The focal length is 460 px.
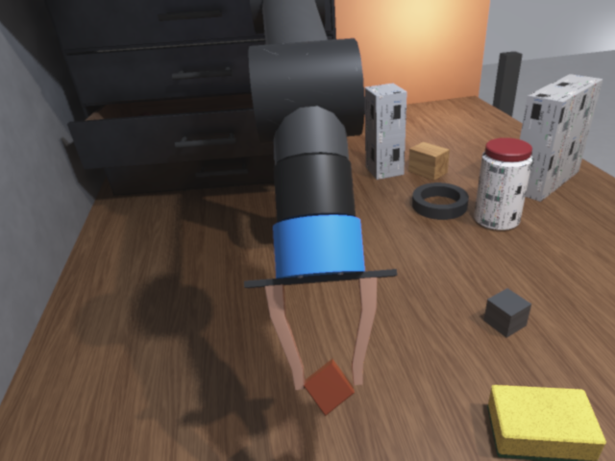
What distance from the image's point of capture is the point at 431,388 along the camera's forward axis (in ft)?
1.768

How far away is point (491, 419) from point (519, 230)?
41.3cm

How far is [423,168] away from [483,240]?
10.46 inches

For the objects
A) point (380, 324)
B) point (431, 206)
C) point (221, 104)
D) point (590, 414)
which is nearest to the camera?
point (590, 414)

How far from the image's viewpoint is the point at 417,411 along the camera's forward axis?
0.515 m

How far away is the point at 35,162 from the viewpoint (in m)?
0.779

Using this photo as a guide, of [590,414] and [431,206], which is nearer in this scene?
[590,414]

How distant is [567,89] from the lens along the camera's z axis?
0.816 meters

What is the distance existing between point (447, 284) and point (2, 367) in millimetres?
614

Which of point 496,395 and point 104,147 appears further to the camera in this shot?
point 104,147

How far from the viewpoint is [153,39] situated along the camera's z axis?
85.8 centimetres

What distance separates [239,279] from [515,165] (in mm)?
486

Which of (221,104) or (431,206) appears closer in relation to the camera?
(431,206)

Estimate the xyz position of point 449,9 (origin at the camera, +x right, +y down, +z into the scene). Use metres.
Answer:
(0.409, -0.639, 1.298)

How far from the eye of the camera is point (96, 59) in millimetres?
875

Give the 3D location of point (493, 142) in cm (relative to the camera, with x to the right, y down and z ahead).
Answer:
(31.9, -15.0, 76.6)

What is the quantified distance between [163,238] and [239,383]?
0.394 metres

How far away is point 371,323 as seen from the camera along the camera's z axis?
387 millimetres

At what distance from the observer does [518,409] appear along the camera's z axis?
46.2 centimetres

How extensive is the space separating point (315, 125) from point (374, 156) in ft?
2.034

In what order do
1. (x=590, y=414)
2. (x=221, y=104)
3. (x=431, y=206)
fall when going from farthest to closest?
(x=221, y=104) > (x=431, y=206) > (x=590, y=414)

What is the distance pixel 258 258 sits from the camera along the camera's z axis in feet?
2.600

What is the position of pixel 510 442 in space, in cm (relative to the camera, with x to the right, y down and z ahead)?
(20.2, 21.0, 44.3)
